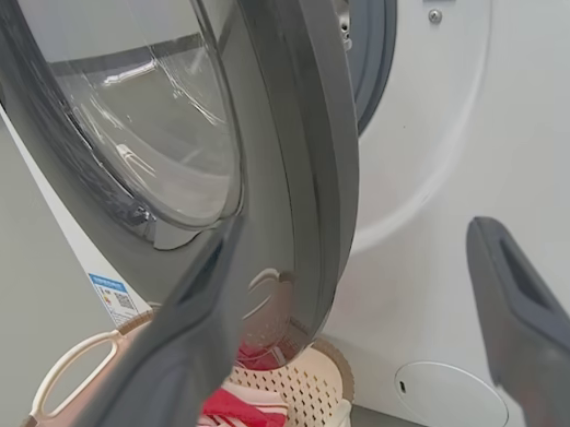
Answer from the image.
- the surface at <531, 237> compared to the surface at <512, 12>, nearer: surface at <512, 12>
- range to the surface at <316, 102> (centimetres): 17.5
- Euclidean the surface at <10, 354>–the surface at <335, 228> (centimetres): 74.5
- Euclidean distance the surface at <560, 59> to the surface at <531, 237> (centimetres): 12.4
- the surface at <560, 59>/the surface at <335, 228> closer to camera: surface at <335, 228>
- depth to the surface at <10, 354> (centimetres): 80.5
- point-to-point distance the surface at <55, 418>–the surface at <512, 12> (centimetres): 52.7
- the surface at <55, 418> z-depth (centimetres): 54.5
